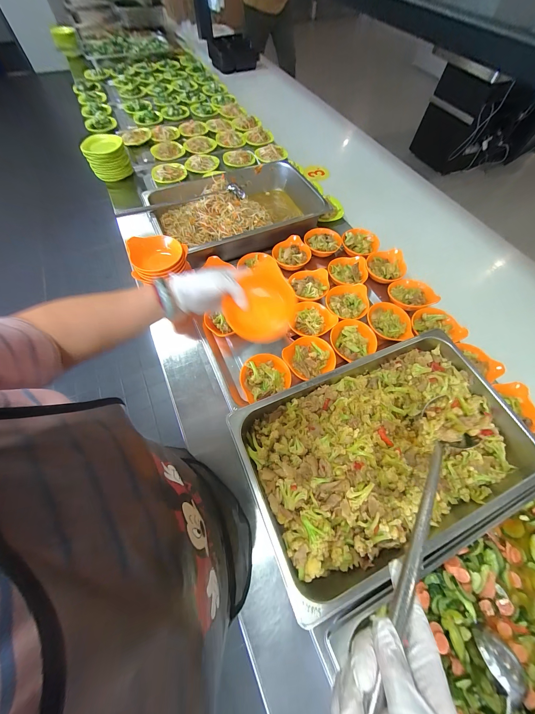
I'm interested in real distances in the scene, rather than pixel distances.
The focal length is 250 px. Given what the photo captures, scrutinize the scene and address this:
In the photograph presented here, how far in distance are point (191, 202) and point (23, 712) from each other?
0.904 metres

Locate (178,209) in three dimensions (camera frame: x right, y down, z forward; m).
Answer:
(-0.273, -0.453, 0.761)

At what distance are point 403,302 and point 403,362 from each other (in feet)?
0.661

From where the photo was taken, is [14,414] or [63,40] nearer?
[14,414]

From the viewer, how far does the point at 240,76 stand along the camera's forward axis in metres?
1.253

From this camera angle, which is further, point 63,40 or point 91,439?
point 63,40

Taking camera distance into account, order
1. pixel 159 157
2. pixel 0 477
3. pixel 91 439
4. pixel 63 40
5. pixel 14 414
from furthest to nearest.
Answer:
1. pixel 63 40
2. pixel 159 157
3. pixel 91 439
4. pixel 14 414
5. pixel 0 477

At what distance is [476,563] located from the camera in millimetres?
404

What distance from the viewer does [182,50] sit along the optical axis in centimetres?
125.3

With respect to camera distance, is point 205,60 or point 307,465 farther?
point 205,60

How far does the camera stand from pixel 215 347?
639 mm

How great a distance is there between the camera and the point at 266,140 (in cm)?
102.8

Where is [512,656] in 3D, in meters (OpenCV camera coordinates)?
(0.364, 0.445, 0.367)

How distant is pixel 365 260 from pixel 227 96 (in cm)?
106.0

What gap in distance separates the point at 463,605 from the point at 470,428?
283mm

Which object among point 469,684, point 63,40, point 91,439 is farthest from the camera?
point 63,40

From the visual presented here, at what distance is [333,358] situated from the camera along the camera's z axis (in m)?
0.606

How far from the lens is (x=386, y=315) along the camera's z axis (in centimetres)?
66.3

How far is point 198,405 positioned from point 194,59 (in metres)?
1.688

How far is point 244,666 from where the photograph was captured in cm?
97.6

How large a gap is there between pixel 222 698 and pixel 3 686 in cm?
141.9

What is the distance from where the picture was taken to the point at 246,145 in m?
1.005

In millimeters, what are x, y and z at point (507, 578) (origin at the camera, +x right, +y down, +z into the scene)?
(409, 378, 421)
